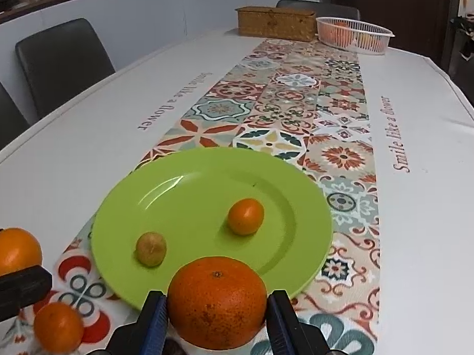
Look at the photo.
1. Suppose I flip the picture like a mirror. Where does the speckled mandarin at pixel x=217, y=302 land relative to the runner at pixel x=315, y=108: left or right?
right
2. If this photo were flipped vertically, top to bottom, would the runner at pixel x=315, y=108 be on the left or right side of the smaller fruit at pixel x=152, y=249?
right
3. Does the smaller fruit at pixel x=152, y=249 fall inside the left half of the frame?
yes
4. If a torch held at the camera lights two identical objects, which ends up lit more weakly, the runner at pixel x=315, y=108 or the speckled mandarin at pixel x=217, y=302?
the runner
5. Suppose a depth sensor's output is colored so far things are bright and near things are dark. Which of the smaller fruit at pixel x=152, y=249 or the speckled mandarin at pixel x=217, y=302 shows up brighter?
the smaller fruit
